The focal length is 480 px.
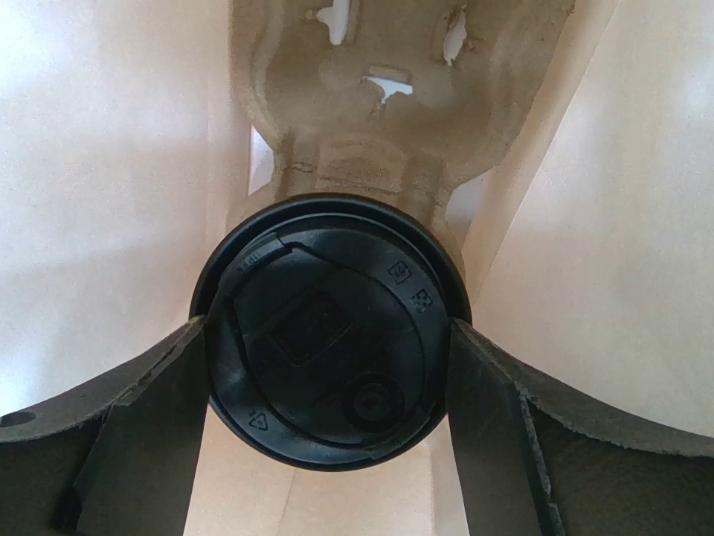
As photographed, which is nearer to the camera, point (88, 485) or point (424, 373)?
point (88, 485)

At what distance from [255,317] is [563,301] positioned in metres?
0.154

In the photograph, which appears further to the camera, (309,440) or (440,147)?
(440,147)

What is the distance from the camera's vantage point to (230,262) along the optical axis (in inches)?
5.37

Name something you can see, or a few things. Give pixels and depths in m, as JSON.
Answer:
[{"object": "takeout coffee", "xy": [333, 346], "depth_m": 0.137}, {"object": "pulp carrier", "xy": [386, 101], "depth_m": 0.169}]

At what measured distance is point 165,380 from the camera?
3.96 inches

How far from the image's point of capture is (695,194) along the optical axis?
0.663ft

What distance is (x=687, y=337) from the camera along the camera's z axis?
228mm

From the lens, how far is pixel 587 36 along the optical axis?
7.06 inches

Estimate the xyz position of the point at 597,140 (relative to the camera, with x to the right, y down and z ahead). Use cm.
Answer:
(9.6, -5.1, 19.8)

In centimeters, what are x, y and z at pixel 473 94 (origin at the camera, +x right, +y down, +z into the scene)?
(4.0, -5.9, 16.8)

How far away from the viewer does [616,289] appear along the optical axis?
0.223 metres

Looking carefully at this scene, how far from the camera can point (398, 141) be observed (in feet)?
0.570

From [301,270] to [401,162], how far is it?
2.66 inches

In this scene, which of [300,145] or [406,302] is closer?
[406,302]

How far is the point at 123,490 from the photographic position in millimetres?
80

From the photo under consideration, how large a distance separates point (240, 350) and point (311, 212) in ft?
0.144

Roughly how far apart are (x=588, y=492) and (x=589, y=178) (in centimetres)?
16.7
